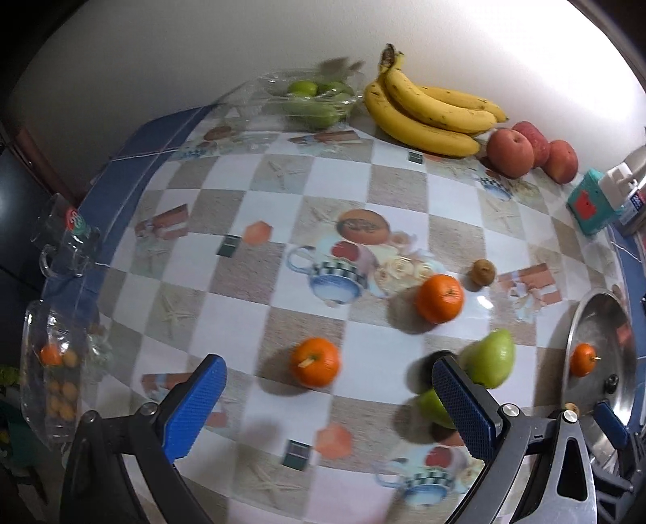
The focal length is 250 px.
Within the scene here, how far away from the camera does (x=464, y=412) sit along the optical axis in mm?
75

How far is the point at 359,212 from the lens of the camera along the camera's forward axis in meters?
0.240

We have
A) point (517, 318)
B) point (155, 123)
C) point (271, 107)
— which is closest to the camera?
point (517, 318)

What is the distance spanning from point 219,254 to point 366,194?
0.163 meters

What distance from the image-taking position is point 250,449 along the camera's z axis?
163 millimetres

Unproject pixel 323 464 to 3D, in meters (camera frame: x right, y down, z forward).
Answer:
(-0.003, 0.141, 0.157)

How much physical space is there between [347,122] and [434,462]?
415mm

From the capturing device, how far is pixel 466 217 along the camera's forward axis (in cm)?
23.2

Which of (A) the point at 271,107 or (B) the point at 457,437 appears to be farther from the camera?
(A) the point at 271,107

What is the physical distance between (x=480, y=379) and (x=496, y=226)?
0.175 meters

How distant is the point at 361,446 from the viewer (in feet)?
0.531

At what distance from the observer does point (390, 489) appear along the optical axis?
0.144 m

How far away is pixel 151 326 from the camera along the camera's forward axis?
0.677ft

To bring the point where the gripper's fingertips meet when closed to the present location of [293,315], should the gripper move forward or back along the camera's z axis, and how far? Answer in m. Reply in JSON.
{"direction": "forward", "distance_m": 0.075}

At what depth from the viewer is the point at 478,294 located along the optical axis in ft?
0.665

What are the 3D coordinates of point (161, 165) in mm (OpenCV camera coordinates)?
(-271, -194, 304)

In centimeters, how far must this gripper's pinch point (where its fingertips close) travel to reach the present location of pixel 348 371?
6.8

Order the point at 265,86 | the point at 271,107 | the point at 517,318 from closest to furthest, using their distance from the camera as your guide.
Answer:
the point at 517,318, the point at 271,107, the point at 265,86

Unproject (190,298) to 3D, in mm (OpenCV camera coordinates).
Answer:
(-133, 14, 216)

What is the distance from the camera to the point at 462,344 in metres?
0.188

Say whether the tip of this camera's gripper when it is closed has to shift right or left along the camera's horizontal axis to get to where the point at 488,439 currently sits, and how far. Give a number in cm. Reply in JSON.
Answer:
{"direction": "right", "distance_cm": 5.2}

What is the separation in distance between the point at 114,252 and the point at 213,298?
19.5 centimetres

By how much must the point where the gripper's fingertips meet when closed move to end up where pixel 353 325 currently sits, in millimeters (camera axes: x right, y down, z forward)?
(21, -1, 70)

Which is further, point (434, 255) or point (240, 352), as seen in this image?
point (434, 255)

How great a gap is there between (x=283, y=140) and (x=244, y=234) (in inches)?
6.11

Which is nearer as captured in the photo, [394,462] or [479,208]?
[394,462]

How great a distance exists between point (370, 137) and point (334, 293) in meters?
0.226
